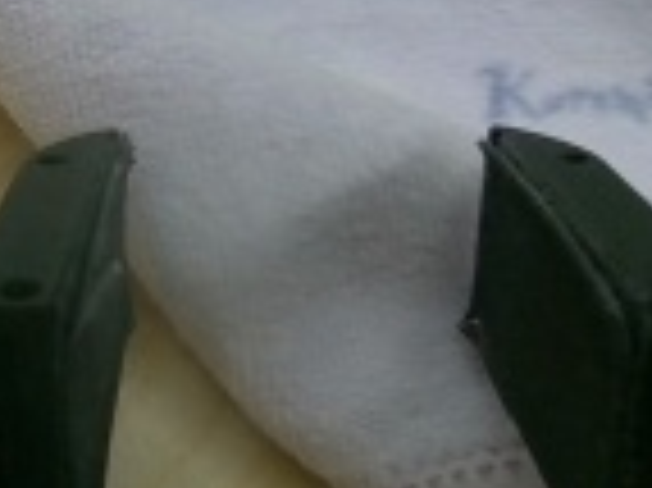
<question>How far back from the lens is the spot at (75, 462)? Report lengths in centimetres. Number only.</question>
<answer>7.3</answer>
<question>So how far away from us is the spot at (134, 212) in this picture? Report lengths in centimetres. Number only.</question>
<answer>9.8</answer>
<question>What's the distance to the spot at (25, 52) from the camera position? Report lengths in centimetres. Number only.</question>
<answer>9.6</answer>
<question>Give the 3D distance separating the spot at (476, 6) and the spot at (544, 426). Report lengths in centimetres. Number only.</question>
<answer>6.9</answer>
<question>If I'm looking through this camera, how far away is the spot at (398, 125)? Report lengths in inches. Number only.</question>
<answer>3.9</answer>
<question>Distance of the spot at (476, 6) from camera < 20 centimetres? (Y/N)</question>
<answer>Y</answer>
